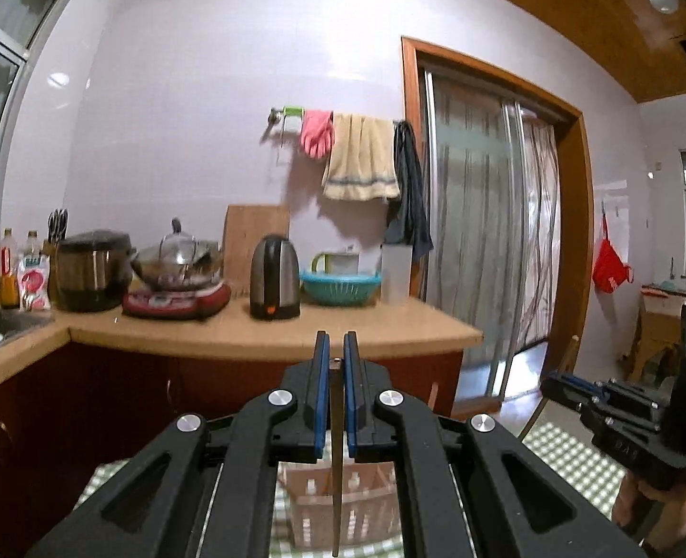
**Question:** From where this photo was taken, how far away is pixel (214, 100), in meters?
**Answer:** It's roughly 1.018 meters from the lens.

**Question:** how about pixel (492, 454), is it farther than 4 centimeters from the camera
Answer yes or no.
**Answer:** yes

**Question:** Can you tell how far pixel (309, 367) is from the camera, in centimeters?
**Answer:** That's 10.0 centimeters.

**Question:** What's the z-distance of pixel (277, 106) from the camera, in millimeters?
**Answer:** About 1076 millimeters.

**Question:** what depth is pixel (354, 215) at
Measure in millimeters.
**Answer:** Close to 1203 millimeters.

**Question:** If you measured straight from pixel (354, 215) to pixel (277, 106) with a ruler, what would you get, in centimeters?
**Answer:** About 58.4 centimeters apart.

